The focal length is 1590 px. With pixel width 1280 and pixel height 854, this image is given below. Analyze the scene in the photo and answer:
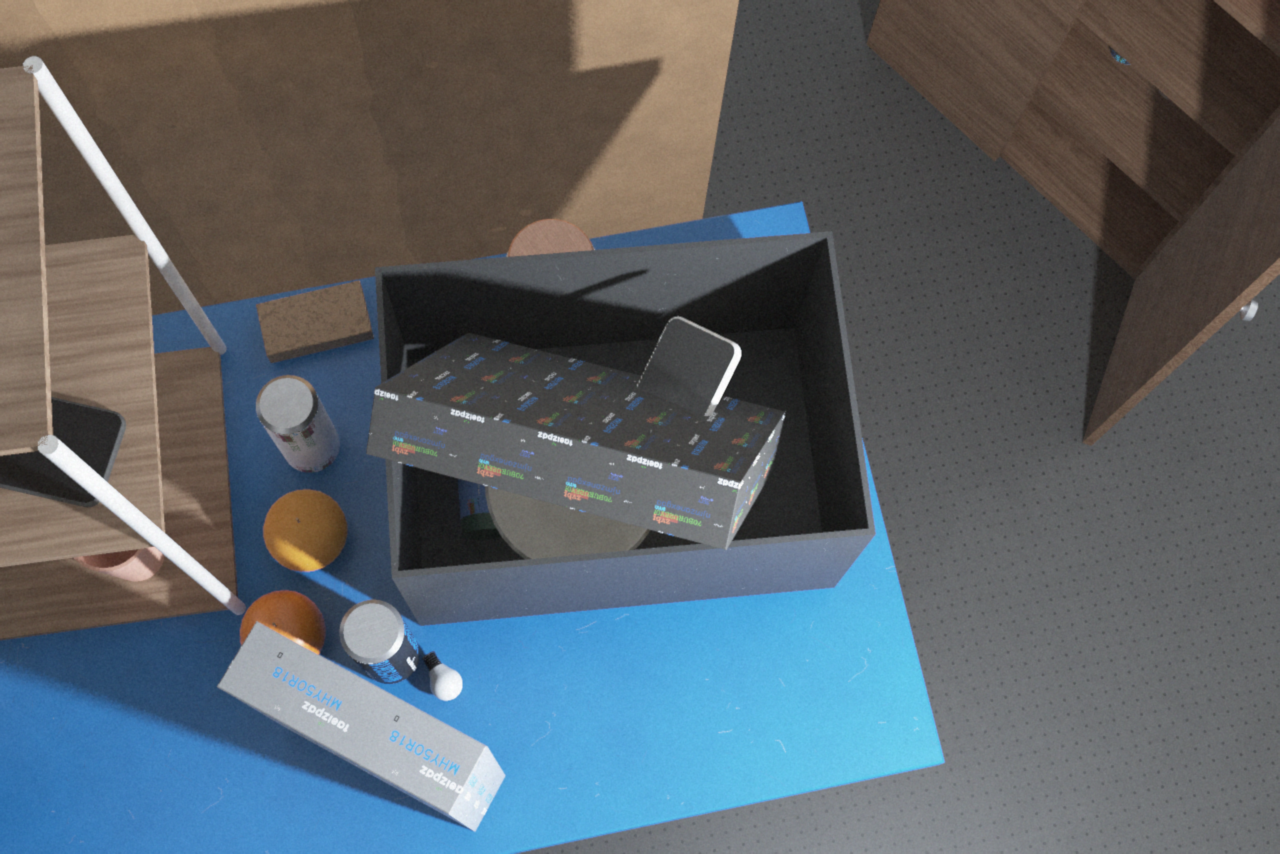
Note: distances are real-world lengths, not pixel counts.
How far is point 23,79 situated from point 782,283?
66.9 cm

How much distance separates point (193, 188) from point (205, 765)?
2.599 ft

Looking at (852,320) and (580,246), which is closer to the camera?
(580,246)

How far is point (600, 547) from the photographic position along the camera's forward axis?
1410 mm

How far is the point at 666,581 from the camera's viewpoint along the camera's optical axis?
1353mm

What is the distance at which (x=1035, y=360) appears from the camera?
95.46 inches

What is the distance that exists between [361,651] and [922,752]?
19.98 inches

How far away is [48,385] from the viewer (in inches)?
37.22

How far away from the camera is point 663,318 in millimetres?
1471

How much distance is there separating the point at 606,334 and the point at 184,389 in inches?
15.70

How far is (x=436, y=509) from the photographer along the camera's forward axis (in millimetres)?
1469

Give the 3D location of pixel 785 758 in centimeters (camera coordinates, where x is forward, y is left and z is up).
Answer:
(141.6, -13.0, -29.5)

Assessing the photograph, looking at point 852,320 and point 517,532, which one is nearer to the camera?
point 517,532

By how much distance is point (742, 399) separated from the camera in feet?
4.95

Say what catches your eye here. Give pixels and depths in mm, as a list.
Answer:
- can [298,423]: 1352 mm

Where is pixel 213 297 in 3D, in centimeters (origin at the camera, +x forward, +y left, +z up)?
(222.4, 59.7, 18.1)

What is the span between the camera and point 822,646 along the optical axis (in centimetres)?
144.6

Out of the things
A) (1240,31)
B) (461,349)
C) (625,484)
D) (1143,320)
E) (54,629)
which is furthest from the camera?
(1143,320)
